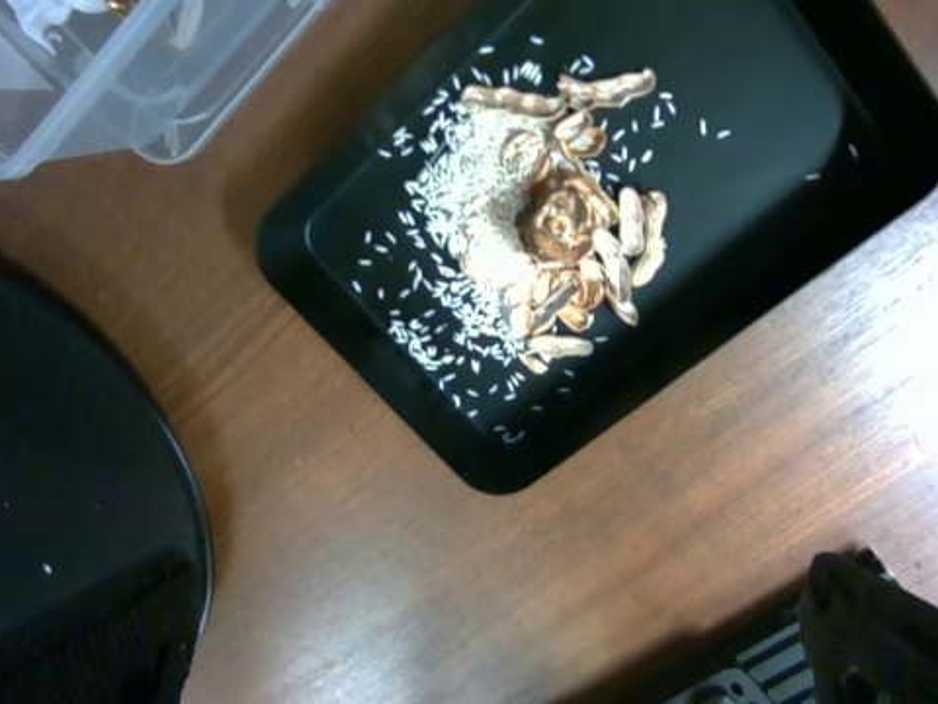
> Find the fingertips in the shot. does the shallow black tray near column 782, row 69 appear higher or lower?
higher
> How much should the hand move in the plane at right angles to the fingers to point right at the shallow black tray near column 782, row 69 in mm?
right 129 millimetres, up 68 millimetres
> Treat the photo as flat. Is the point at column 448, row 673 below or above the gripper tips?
below
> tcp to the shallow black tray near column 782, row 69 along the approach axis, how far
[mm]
243 millimetres
